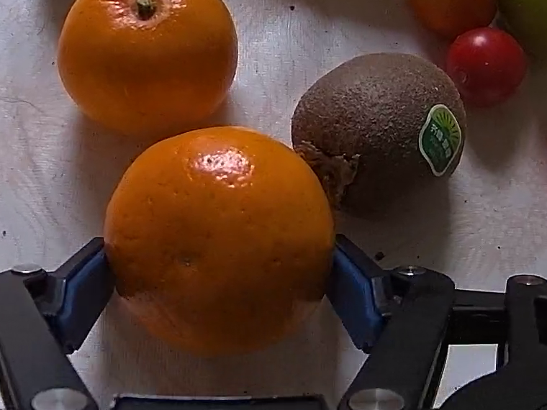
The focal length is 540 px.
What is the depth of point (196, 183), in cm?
12.0
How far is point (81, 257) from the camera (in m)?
0.123
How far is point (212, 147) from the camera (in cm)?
12.7
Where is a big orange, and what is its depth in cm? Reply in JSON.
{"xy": [220, 226], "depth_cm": 11.6}
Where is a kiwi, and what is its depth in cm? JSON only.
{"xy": [380, 125], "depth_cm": 14.4}
